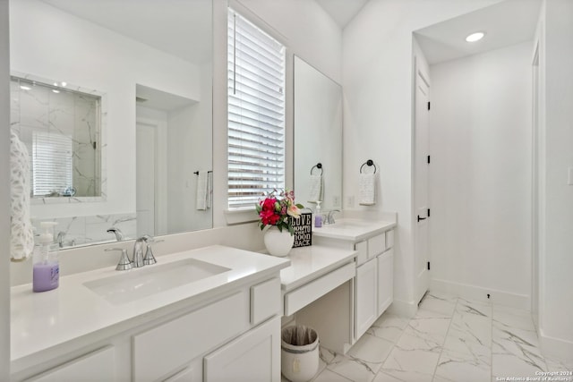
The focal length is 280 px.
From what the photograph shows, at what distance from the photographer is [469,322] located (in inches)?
94.9

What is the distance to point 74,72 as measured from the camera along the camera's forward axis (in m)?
1.08

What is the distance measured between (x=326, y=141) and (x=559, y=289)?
1943 mm

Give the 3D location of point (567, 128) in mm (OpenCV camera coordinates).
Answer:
(1816, -405, 1841)

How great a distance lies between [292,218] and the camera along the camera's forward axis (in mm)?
1808

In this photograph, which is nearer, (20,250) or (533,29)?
(20,250)

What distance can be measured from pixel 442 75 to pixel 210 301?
3.27 meters

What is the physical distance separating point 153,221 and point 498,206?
10.0 feet

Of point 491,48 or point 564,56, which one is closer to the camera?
point 564,56

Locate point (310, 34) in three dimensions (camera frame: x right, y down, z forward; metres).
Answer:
(0.20, -1.32, 2.40)

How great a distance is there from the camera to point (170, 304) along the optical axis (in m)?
0.78

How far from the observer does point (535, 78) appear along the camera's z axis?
249 centimetres

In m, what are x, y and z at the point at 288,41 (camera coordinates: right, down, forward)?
(0.02, -1.13, 2.15)

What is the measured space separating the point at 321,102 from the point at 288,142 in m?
0.67

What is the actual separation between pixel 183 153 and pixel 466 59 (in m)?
2.99

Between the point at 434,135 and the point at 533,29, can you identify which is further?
the point at 434,135

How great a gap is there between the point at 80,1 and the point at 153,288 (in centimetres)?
115

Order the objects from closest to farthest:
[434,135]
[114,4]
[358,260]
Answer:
[114,4], [358,260], [434,135]

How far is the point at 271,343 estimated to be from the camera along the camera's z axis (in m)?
1.15

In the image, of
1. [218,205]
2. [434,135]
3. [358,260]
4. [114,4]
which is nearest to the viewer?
[114,4]

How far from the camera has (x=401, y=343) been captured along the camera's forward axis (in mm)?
2098

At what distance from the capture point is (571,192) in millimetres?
1823

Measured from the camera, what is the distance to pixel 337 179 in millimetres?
2809
